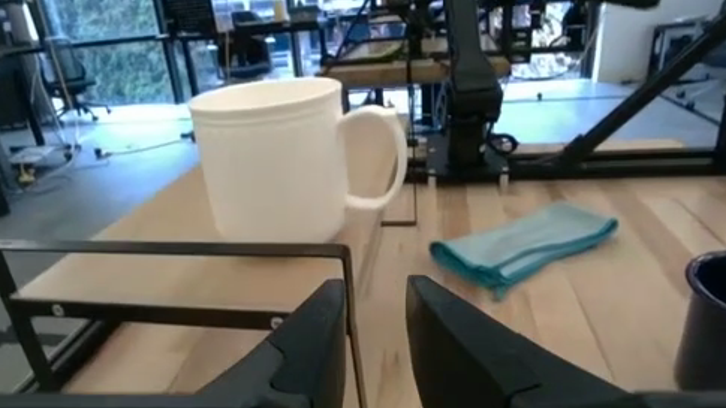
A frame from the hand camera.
Give me the range from the camera to the point at [422, 389].
A. 0.195m B. 0.093m
B
how far away is the point at [479, 284] from the camera in this shot
A. 0.509m B. 0.873m C. 0.296m
A
The point at [497, 257] or the point at [240, 238], which one's closer?
A. the point at [240, 238] B. the point at [497, 257]
A
Guess how far the point at [680, 389] is from the lens.
A. 0.370m B. 0.254m
A
Depth of the point at [211, 115] from the viewer?
A. 0.113m B. 0.024m C. 0.243m D. 0.052m
C
Please determine how far apart the point at [479, 284] and the point at [322, 112] are.
A. 0.158m B. 0.222m C. 0.312m
C
Tell me how far it is between the point at [680, 389] and the point at [422, 389].
A. 0.370m B. 0.793m C. 1.698m
A
Where along the depth axis is the point at [322, 112], counting from the camera?
A. 0.264m B. 1.085m C. 0.536m
A
